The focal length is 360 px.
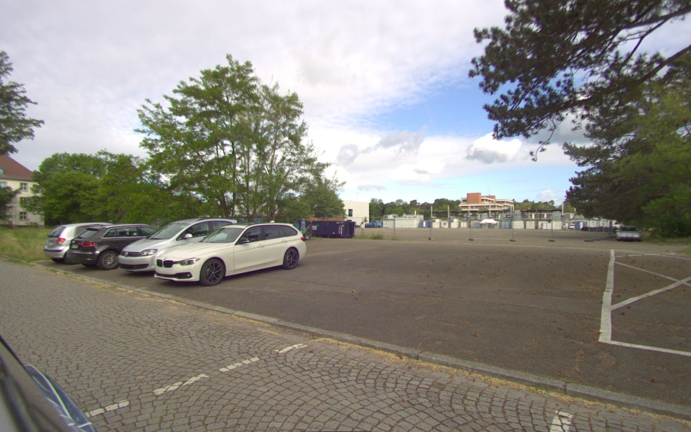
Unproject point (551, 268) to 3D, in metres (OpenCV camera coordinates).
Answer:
(6.03, 1.48, 10.26)

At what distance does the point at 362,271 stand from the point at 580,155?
132ft

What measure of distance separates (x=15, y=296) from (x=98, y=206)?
2603 inches

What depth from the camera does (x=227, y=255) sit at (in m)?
9.00

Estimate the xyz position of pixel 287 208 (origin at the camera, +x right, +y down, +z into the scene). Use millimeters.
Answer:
(-3486, -422, 23658)

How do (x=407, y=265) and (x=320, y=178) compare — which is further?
(x=320, y=178)

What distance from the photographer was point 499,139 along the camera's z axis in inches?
368

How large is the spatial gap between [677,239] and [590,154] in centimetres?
1264

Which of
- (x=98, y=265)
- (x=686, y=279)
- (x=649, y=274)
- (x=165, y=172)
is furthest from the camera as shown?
(x=165, y=172)

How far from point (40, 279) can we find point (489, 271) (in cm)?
1264

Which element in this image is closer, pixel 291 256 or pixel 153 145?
pixel 291 256

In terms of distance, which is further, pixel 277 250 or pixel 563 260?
pixel 563 260

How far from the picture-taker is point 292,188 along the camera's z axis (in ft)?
77.2

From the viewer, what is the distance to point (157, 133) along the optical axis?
1651 cm

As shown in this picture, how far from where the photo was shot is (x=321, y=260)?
43.3ft

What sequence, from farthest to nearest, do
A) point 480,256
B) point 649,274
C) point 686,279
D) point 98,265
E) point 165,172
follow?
point 165,172 > point 480,256 > point 98,265 > point 649,274 > point 686,279

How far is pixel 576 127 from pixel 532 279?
4.77m

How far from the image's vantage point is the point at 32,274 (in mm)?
11293

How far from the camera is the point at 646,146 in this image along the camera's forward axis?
34969 mm

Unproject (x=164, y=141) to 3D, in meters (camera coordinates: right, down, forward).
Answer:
(-8.89, -3.60, 18.18)

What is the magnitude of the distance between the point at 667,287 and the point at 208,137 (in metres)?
17.6

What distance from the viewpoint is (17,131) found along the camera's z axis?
6008 cm

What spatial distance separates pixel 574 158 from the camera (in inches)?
1603
